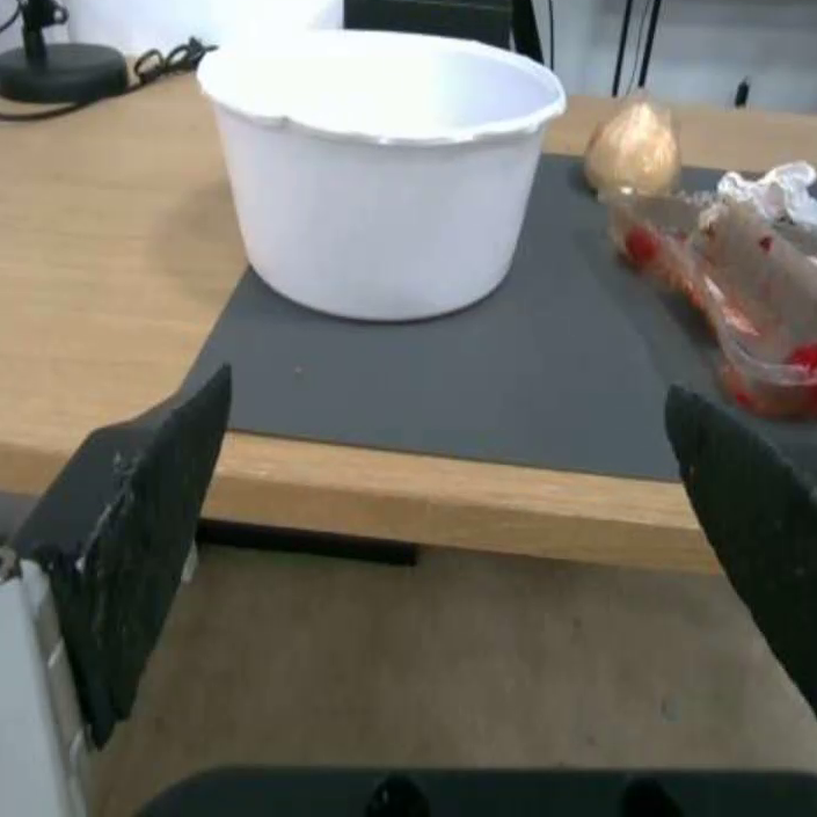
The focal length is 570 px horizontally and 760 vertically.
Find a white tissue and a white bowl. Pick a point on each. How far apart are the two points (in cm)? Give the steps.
White tissue: at (780, 195), depth ≈ 46.2 cm
White bowl: at (381, 148), depth ≈ 27.5 cm
Difference across the image ≈ 32.4 cm
Depth difference = 46.2 - 27.5 = 18.7 cm
Straight-line distance = √(difference across the image² + depth difference²) = √(32.4² + 18.7²) = 37.4 cm
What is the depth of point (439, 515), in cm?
25.9
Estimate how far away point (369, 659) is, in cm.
118.6
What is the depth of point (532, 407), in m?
0.295
